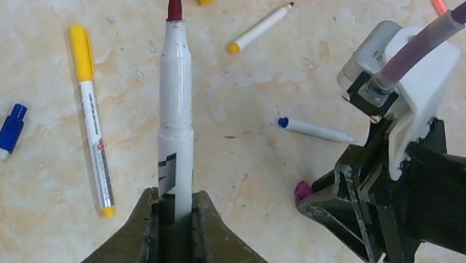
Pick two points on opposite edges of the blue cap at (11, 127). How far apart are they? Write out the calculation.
Real size ≈ 3.2 cm
Edges: (2, 148), (22, 105)
Apparent size = √((22 − 2)² + (148 − 105)²) = 47 px
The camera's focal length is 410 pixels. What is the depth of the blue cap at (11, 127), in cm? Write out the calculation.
Depth = focal length × real size ÷ apparent size = 410 × 3.2 ÷ 47 = 27.9 cm
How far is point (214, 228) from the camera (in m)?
0.10
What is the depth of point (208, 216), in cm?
11.5
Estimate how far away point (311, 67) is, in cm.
38.5
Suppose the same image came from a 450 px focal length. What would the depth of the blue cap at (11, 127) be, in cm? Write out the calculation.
Depth = focal length × real size ÷ apparent size = 450 × 3.2 ÷ 47 = 30.6 cm
